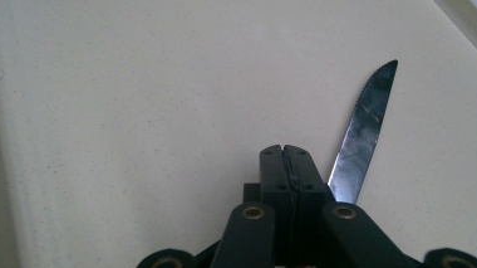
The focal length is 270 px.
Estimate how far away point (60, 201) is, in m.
0.095
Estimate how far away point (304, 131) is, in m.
0.126
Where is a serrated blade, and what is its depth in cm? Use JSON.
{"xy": [365, 135], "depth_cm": 13.1}
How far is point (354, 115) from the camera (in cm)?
13.5
